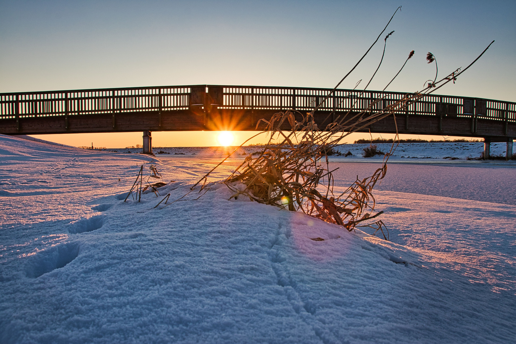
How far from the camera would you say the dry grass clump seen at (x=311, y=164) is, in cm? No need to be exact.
around 126 centimetres

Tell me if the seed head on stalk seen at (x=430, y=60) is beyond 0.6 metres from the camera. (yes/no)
yes

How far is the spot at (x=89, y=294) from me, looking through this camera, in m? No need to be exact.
around 0.67 metres

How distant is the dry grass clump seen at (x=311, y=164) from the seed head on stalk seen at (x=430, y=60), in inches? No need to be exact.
around 21 inches

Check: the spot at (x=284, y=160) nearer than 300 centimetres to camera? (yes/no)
yes

